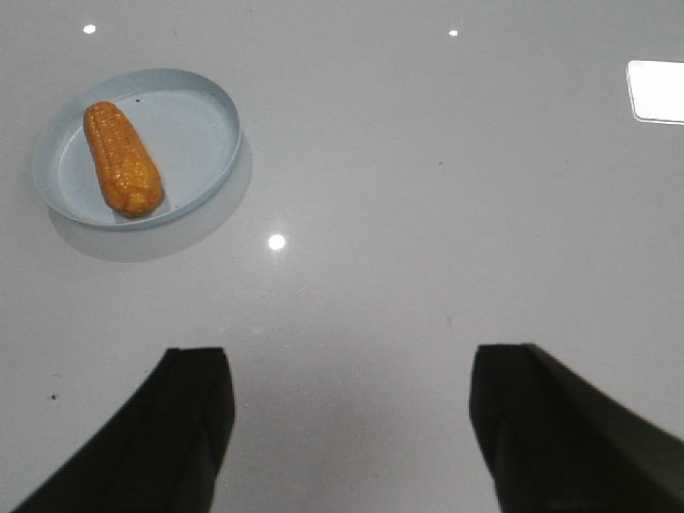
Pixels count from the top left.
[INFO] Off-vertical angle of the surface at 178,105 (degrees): 88°
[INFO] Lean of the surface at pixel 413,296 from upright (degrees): 90°
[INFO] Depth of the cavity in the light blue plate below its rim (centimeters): 1.7cm
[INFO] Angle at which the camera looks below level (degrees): 60°
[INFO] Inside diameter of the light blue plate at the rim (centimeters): 17.9cm
